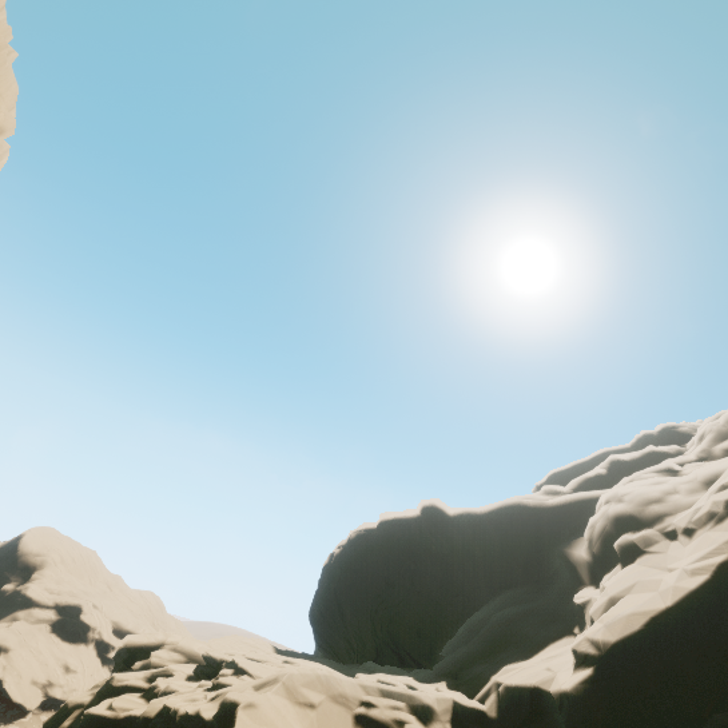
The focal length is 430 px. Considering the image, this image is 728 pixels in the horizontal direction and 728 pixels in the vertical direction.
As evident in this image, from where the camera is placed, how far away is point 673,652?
43.9 ft

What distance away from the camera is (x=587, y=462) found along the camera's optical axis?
151 ft

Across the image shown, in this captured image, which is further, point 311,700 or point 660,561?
point 660,561

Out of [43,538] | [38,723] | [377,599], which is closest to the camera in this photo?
[377,599]

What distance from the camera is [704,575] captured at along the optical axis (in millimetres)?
14746

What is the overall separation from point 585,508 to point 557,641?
12839mm

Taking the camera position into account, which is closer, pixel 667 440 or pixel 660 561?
pixel 660 561

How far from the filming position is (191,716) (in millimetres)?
13022

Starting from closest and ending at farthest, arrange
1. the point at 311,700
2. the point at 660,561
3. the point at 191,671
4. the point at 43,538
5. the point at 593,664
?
the point at 311,700 < the point at 593,664 < the point at 660,561 < the point at 191,671 < the point at 43,538

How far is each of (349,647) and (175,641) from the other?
1707 cm

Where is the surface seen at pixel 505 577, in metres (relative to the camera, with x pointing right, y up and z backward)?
(9.66, -14.56, -28.61)

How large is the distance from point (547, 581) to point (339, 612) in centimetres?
1806

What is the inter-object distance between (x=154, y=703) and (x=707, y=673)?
18639 mm

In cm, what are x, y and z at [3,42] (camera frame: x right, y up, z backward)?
(-1816, 1620, -2212)

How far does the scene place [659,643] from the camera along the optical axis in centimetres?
1368

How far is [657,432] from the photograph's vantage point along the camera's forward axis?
134 ft

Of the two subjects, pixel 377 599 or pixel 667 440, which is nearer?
pixel 377 599

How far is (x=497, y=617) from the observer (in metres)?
22.6

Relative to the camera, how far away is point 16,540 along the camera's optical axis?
75538 millimetres

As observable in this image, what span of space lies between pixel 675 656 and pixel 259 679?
13.5 meters

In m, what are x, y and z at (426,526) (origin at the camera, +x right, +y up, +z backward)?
(5.20, -13.41, -34.66)

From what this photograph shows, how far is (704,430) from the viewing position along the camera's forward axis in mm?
32639

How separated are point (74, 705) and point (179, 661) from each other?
4.68m
